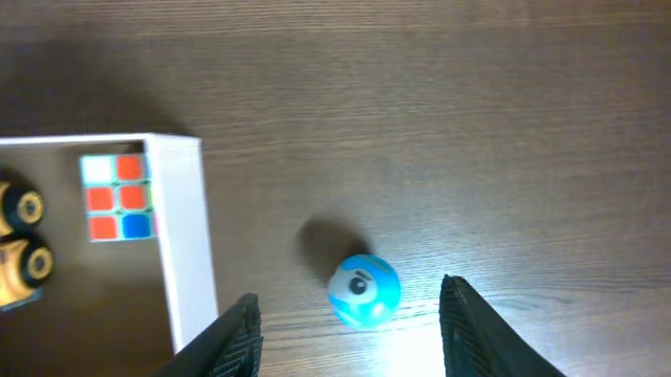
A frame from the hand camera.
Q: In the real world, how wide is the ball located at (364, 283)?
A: 5.5 centimeters
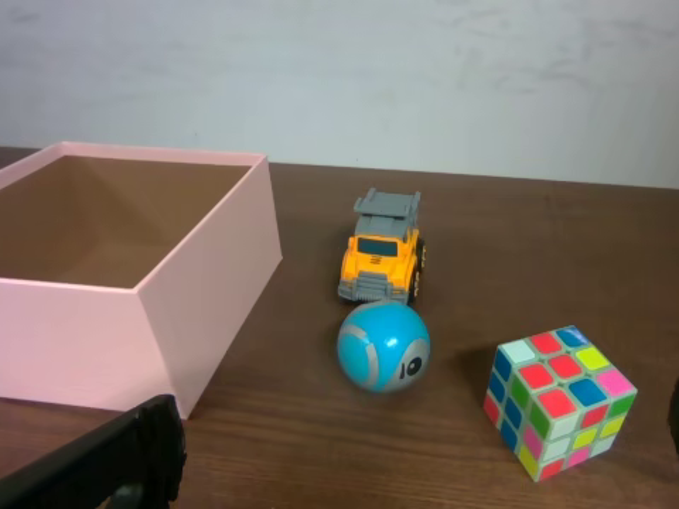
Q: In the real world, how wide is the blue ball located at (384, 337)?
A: 5.7 centimeters
